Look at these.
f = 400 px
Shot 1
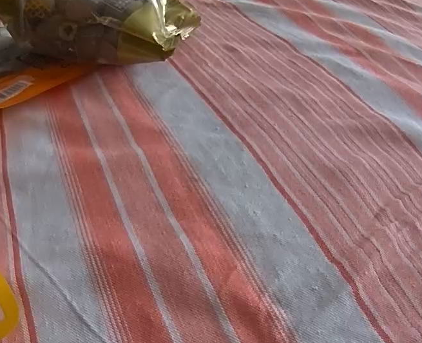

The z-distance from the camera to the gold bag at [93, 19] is 21.5 centimeters.
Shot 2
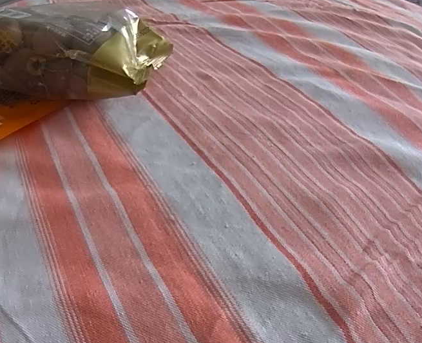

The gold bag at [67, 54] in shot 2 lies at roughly 20.7 centimeters from the camera.
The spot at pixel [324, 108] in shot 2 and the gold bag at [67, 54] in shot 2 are 14.7 centimeters apart.
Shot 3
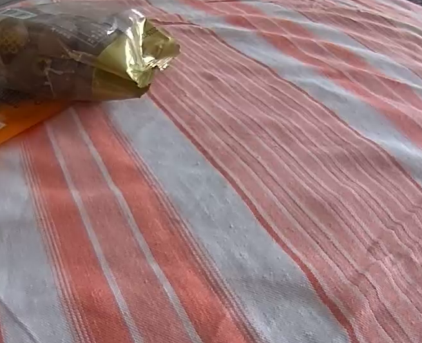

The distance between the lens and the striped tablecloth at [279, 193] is 16.9 centimeters.
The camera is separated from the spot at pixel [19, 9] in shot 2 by 21.5 centimeters.
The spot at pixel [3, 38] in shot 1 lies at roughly 26.3 centimeters from the camera.
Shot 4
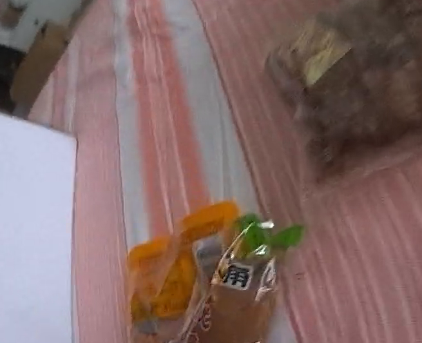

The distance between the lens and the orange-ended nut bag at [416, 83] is 13.1 centimeters.
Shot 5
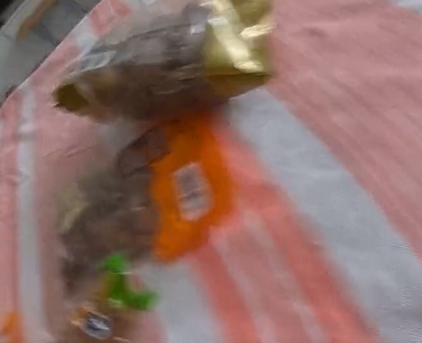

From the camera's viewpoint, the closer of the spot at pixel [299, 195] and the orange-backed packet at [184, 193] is the spot at pixel [299, 195].
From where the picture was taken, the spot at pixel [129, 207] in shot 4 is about 26.0 centimeters away.
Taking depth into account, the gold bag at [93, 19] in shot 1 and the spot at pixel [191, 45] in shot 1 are 7.2 centimeters apart.
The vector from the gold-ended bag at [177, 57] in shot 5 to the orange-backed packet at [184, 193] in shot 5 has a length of 7.0 centimeters.
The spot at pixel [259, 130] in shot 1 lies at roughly 19.1 centimeters from the camera.
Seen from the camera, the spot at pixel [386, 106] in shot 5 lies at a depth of 15.4 centimeters.
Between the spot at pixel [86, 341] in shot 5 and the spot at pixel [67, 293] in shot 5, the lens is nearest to the spot at pixel [86, 341] in shot 5.
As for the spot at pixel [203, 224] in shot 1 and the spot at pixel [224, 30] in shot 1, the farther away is the spot at pixel [224, 30] in shot 1.
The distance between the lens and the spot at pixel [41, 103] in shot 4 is 55.5 centimeters.
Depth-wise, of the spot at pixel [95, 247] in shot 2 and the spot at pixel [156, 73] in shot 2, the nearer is the spot at pixel [95, 247] in shot 2.
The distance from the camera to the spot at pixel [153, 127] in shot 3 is 20.9 centimeters.
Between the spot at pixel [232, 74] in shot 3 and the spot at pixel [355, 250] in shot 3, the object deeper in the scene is the spot at pixel [232, 74] in shot 3.
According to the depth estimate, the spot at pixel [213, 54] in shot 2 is 28.0 centimeters from the camera.
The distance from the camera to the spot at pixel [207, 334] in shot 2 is 11.9 centimeters.
